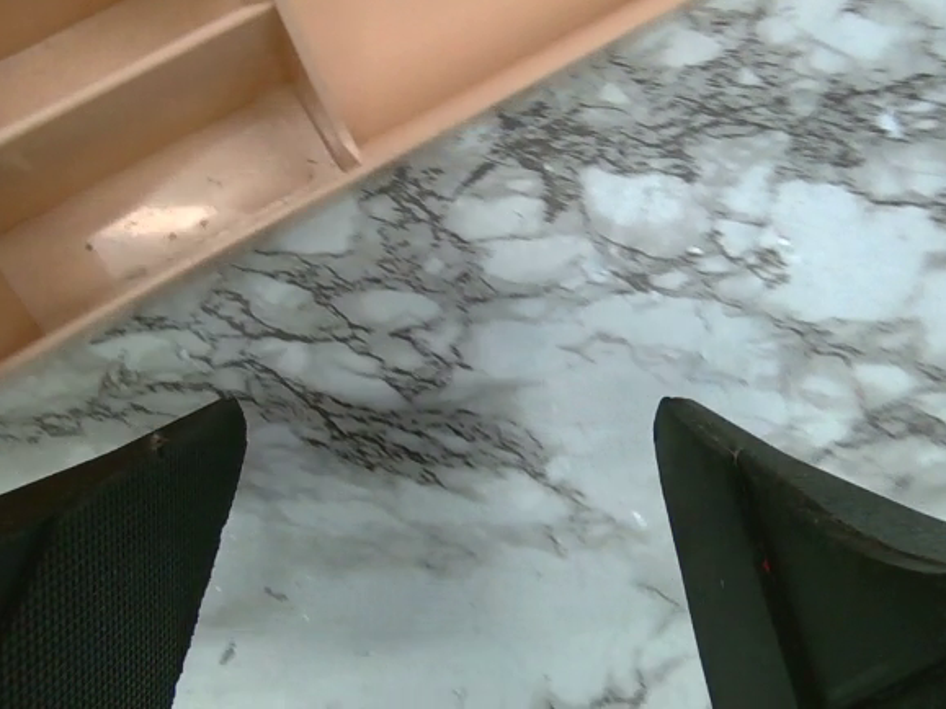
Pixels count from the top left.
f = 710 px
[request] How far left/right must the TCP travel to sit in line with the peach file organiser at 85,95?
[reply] 5.6 cm to the left or so.
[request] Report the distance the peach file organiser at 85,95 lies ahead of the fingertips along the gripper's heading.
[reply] Still 1.9 cm.
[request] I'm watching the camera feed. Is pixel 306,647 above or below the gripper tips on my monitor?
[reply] In the picture, pixel 306,647 is below the gripper tips.
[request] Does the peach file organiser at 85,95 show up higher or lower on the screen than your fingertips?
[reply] The peach file organiser at 85,95 is higher in the picture.
